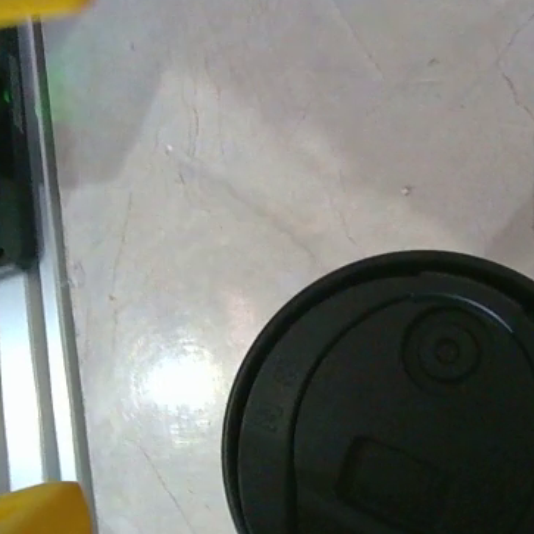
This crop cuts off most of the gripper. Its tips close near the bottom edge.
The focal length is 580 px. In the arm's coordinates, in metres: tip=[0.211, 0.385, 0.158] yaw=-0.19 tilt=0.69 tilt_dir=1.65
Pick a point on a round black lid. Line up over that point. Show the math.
Round black lid: pixel (430, 425)
Going straight down, the gripper lands at: (370, 491)
Error right in the picture ≈ 0.013 m
Error up in the picture ≈ 0.014 m
Picture right, in the arm's axes = (cos(yaw), sin(yaw)) = (cos(-0.19), sin(-0.19)) = (0.982, -0.189)
Picture up, in the arm's axes = (-sin(yaw), cos(yaw)) = (0.189, 0.982)
Move = error right × picture right + error up × picture up = 0.013 × (0.982, -0.189) + 0.014 × (0.189, 0.982) = (0.015, 0.011) m
New position = tip + move = (0.211, 0.385) + (0.015, 0.011) = (0.226, 0.396) m
Distance to move = √(0.015² + 0.011²) = 0.019 m
Lined up before moving (within 0.02 m)? 0.019 < 0.02, so yes
